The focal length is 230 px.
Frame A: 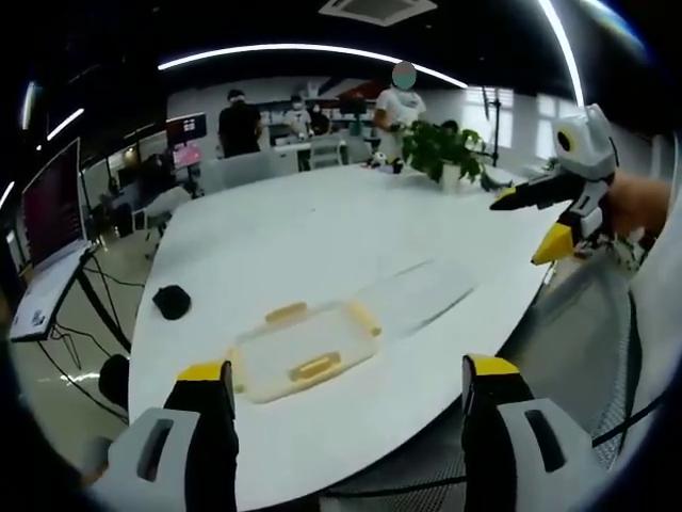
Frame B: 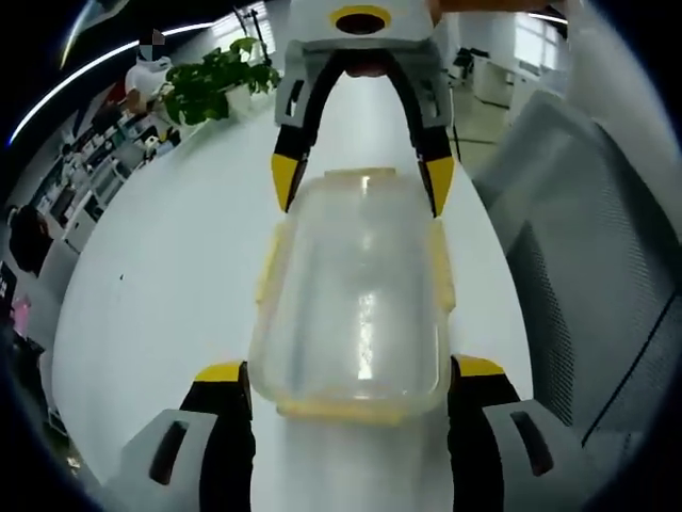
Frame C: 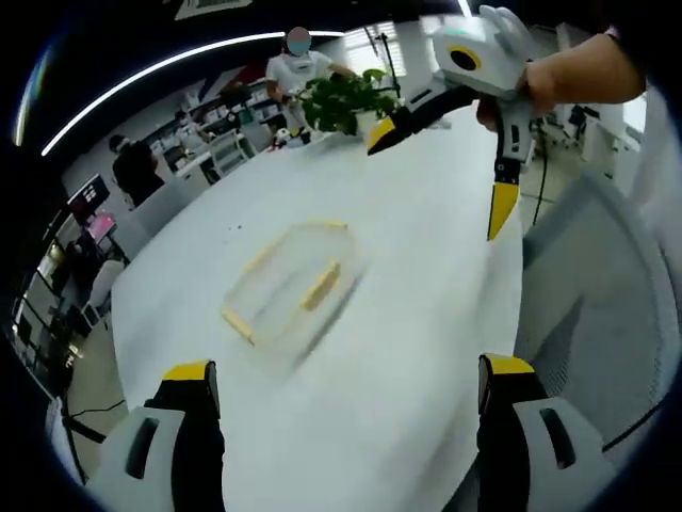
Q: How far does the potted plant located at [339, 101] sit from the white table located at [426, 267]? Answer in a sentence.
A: The distance from the white table located at [426, 267] to the potted plant located at [339, 101] is 64.6cm.
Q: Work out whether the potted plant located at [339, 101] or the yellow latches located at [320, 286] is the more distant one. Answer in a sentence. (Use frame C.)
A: Comparing the yellow latches located at [320, 286] and the potted plant located at [339, 101], the more distant object is the potted plant.
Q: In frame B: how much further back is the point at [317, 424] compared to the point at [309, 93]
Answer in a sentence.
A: The camera's distance to the point at [317, 424] is greater than its distance to the point at [309, 93] by 2.0cm.
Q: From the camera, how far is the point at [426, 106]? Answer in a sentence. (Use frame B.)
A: Along the camera's viewing axis, the point at [426, 106] is 11.6cm out.
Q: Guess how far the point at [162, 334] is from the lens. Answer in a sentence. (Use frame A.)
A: The estimated depth of the point at [162, 334] from the camera is 26.8cm.
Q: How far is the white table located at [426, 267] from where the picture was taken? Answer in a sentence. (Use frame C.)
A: The distance from the camera to the white table located at [426, 267] is 30.6cm.
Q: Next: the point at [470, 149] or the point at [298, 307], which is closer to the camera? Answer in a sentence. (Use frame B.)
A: Looking at the point at [470, 149] and the point at [298, 307], what sits nearer the lens is the point at [298, 307].
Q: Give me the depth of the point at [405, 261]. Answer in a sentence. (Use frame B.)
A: By my estimate, the point at [405, 261] is 21.4cm from the camera.
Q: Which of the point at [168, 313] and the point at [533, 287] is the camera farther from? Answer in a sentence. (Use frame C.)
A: Checking the point at [168, 313] against the point at [533, 287], the farther from the camera turns out to be the point at [168, 313].
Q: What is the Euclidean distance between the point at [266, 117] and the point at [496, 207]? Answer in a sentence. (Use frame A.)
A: The vector from the point at [266, 117] to the point at [496, 207] has a length of 496.6cm.
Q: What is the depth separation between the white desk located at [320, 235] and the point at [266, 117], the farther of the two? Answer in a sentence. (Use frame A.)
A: Behind the white desk located at [320, 235], at a greater camera distance, sits the point at [266, 117], by 334.1cm.
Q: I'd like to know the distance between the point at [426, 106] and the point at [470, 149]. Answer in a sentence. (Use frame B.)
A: Measured in 3D, the distance from the point at [426, 106] to the point at [470, 149] is 204.7cm.
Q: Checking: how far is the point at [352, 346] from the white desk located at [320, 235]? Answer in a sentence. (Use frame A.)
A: Going straight from the point at [352, 346] to the white desk located at [320, 235] covers 31.6cm.
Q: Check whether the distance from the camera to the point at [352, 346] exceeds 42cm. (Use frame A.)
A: no
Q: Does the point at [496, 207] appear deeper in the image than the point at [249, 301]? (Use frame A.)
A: no
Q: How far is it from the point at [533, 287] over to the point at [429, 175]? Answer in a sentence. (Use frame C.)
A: As the crow flies, the point at [533, 287] to the point at [429, 175] is 34.5cm.
